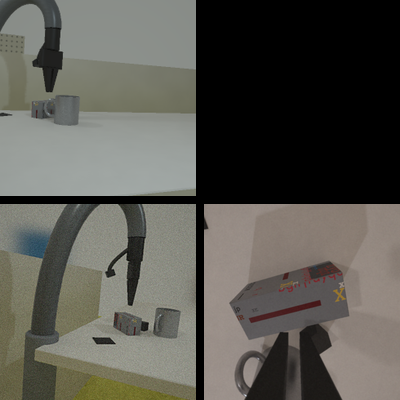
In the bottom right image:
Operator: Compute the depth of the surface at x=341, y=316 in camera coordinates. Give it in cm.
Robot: 15.1 centimetres.
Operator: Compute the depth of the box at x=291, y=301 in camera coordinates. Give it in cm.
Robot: 14.2 centimetres.
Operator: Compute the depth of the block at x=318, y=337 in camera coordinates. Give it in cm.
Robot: 19.8 centimetres.
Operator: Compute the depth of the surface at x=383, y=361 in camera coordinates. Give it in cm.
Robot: 26.5 centimetres.
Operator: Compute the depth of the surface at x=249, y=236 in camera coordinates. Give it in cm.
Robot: 17.0 centimetres.
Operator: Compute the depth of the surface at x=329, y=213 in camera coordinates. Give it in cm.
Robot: 16.3 centimetres.
